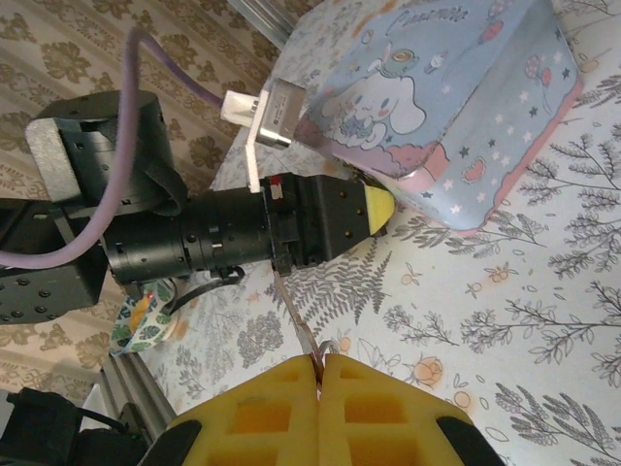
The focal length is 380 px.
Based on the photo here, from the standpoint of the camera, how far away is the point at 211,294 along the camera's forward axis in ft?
1.60

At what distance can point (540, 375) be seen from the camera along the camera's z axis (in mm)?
180

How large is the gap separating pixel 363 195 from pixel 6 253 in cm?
21.0

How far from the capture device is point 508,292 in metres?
0.21

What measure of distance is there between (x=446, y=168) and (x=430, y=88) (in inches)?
2.15

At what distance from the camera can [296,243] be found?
0.26 meters

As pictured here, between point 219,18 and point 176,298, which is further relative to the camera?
point 219,18

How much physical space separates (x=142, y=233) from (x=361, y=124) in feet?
0.53

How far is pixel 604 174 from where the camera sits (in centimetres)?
20.1

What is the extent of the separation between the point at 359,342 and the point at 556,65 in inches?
8.30

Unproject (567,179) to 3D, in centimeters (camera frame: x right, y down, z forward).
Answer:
(14.6, -3.1, 21.5)

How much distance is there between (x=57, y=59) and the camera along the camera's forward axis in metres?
0.62

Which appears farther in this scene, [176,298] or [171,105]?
[171,105]

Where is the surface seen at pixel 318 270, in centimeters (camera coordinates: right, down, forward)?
(0.5, 3.4, 34.6)

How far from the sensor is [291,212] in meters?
0.25

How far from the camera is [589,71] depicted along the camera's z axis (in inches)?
9.30

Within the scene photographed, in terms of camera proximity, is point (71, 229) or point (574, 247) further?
point (71, 229)
